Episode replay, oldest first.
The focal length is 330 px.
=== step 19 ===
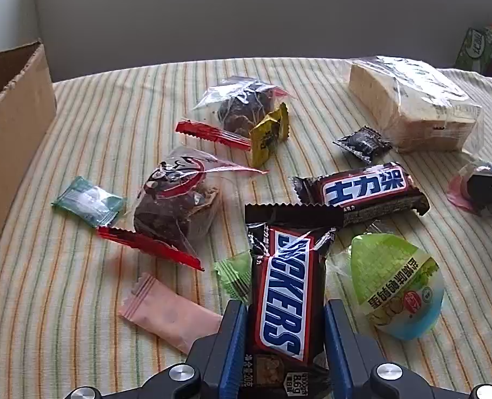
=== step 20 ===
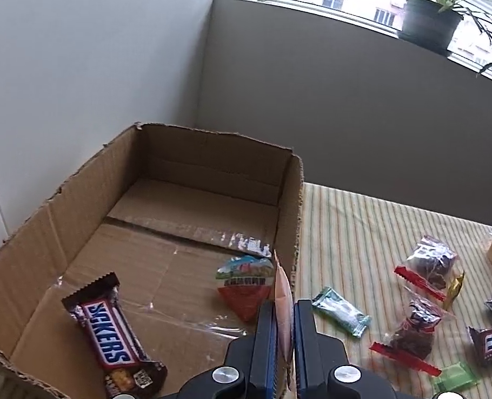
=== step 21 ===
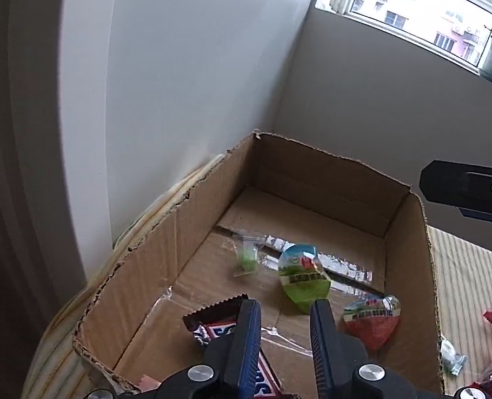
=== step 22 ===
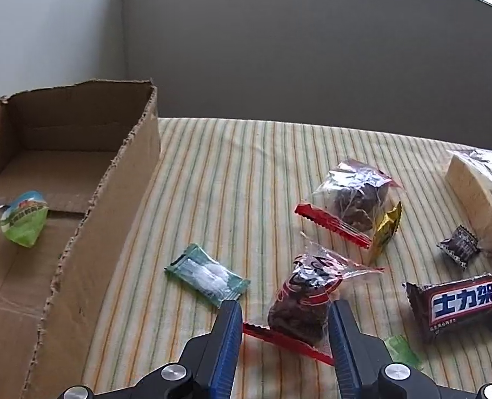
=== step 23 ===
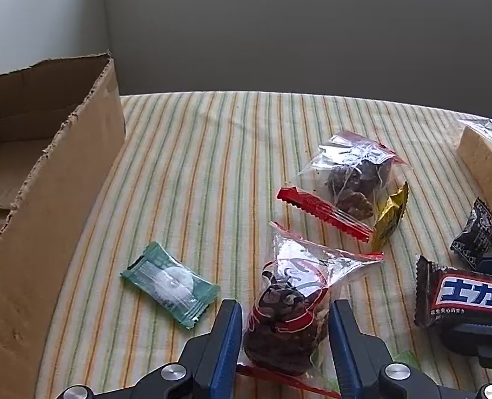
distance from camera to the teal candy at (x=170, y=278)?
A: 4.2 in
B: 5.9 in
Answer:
B: 5.9 in
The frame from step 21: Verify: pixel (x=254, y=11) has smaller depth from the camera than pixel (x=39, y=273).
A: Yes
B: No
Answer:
B: No
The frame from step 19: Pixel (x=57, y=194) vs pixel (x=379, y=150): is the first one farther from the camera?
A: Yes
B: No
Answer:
B: No
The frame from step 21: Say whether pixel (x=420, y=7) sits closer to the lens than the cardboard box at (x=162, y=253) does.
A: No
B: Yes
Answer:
A: No
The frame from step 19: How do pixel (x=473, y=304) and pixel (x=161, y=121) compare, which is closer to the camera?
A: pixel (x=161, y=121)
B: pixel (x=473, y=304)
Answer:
B: pixel (x=473, y=304)
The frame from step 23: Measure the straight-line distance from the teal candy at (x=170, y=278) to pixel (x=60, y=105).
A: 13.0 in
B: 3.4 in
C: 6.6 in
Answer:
C: 6.6 in
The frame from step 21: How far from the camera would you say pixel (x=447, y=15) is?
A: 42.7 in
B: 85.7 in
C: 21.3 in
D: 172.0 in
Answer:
A: 42.7 in
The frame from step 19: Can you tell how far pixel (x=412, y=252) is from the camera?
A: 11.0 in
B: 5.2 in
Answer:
B: 5.2 in
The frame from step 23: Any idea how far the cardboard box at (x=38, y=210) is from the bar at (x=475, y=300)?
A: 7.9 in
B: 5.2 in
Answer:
A: 7.9 in
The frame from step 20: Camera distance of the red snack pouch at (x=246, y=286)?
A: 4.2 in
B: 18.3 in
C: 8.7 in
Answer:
C: 8.7 in
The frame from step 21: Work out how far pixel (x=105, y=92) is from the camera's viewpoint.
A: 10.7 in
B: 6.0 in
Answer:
B: 6.0 in
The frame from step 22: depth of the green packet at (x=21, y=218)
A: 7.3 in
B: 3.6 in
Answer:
A: 7.3 in
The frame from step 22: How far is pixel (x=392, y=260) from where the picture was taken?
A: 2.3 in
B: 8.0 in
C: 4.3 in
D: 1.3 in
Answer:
B: 8.0 in
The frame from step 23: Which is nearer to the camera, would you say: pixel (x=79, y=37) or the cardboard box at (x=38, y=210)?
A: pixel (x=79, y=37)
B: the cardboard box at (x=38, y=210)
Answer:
B: the cardboard box at (x=38, y=210)
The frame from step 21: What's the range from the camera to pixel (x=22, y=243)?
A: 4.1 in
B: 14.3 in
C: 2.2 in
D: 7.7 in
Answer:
D: 7.7 in
